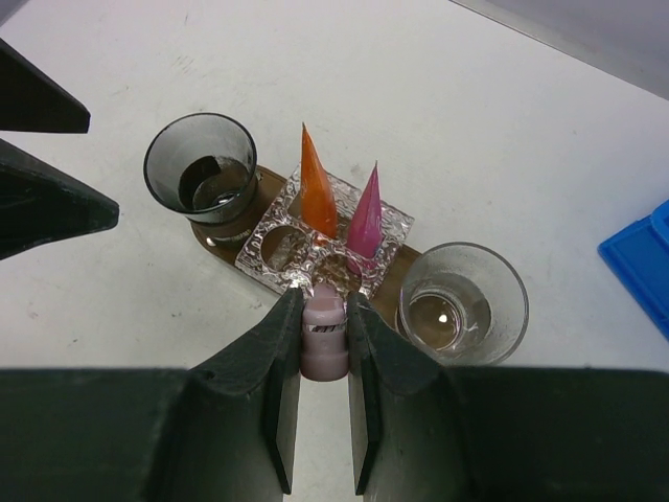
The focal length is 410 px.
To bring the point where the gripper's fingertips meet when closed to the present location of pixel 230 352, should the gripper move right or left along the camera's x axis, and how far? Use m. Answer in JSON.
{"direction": "left", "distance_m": 0.019}

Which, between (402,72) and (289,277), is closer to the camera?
(289,277)

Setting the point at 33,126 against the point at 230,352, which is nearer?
the point at 230,352

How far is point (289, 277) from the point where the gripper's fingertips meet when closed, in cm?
15.5

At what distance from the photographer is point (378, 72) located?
0.475 m

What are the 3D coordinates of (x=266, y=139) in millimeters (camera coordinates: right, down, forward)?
(-73, -121, 454)

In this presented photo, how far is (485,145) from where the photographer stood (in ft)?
1.459

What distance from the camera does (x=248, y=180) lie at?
0.291 m

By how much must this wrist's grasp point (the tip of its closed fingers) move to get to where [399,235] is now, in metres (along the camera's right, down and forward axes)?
(0.053, -0.029, 0.156)

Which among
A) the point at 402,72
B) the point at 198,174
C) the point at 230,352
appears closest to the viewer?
the point at 230,352

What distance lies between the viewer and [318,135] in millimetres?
453

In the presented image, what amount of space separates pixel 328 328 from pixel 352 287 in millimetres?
177

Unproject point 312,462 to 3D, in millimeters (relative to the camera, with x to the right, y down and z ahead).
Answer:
(-18, 188, 361)

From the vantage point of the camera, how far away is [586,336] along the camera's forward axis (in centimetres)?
38.5

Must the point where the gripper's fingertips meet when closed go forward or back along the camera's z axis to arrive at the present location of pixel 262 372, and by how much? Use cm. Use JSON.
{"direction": "back", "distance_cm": 7.2}

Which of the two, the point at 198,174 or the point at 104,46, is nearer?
the point at 198,174

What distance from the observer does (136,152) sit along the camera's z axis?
1.489 ft

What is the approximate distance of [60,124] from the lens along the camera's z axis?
7.53 inches

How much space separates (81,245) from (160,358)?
150 millimetres

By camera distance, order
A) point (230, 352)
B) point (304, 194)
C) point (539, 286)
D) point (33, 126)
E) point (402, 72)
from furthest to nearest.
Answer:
point (402, 72) → point (539, 286) → point (304, 194) → point (33, 126) → point (230, 352)

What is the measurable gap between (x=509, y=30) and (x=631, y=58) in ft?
0.471

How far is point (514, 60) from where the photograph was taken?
476 millimetres

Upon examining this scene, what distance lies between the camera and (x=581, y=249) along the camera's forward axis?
0.410 m

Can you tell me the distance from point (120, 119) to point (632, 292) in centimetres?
56.7

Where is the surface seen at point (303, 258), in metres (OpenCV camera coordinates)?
(-0.021, 0.007, 0.306)

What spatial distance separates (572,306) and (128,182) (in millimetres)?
473
